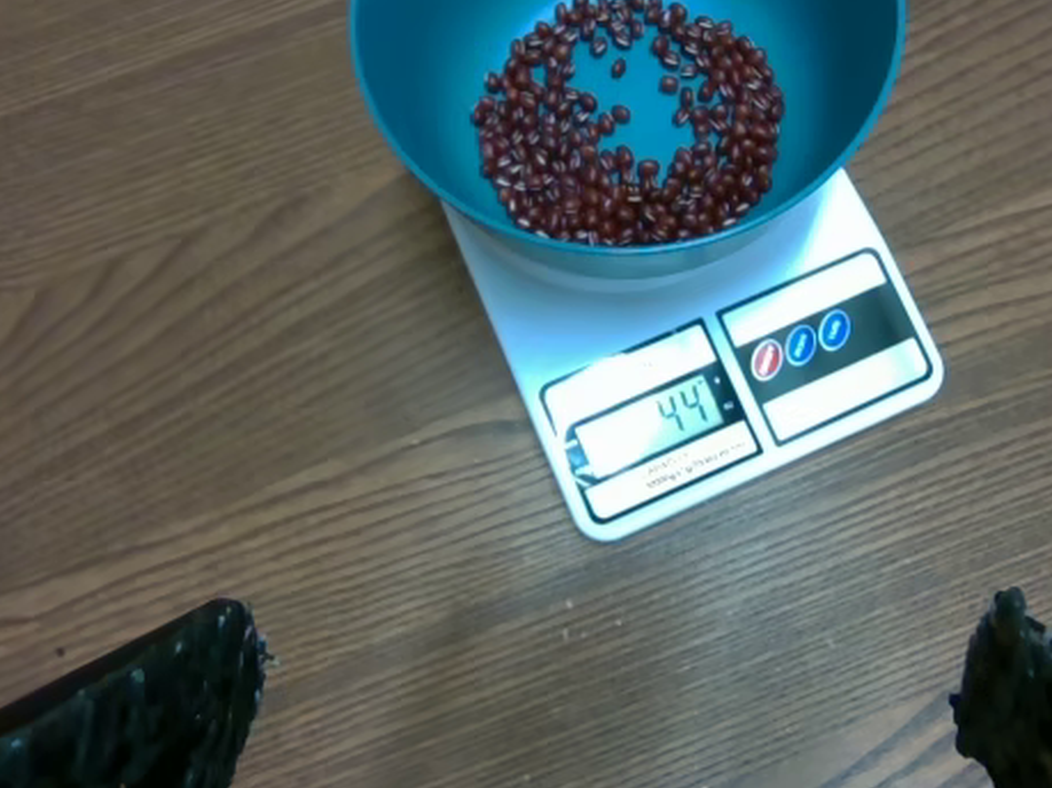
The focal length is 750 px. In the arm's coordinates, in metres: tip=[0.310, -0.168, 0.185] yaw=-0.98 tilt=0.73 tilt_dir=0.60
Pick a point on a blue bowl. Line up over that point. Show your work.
Blue bowl: at (441, 17)
Going straight down, the gripper lands at: (626, 608)
Gap right in the image ≈ -0.067 m
Gap up in the image ≈ 0.202 m
Image right, in the arm's axes = (cos(yaw), sin(yaw)) = (cos(-0.98), sin(-0.98)) = (0.557, -0.830)
Image up, in the arm's axes = (-sin(yaw), cos(yaw)) = (0.830, 0.557)
Move = gap right × image right + gap up × image up = -0.067 × (0.557, -0.830) + 0.202 × (0.830, 0.557) = (0.130, 0.168) m
Goal = tip + move = (0.310, -0.168) + (0.130, 0.168) = (0.440, 0.000) m
Distance to move = √(0.130² + 0.168²) = 0.212 m
Lined up to begin with (within 0.02 m)? 0.212 ≥ 0.02, so no
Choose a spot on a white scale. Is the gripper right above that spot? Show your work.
White scale: at (700, 372)
Going straight down, the gripper lands at: (626, 608)
Gap right in the image ≈ 0.027 m
Gap up in the image ≈ 0.085 m
Image right, in the arm's axes = (cos(yaw), sin(yaw)) = (cos(-0.98), sin(-0.98)) = (0.557, -0.830)
Image up, in the arm's axes = (-sin(yaw), cos(yaw)) = (0.830, 0.557)
Move = gap right × image right + gap up × image up = 0.027 × (0.557, -0.830) + 0.085 × (0.830, 0.557) = (0.086, 0.025) m
Goal = tip + move = (0.310, -0.168) + (0.086, 0.025) = (0.396, -0.143) m
Distance to move = √(0.086² + 0.025²) = 0.090 m
Lined up (within 0.02 m)? 0.090 ≥ 0.02, so no
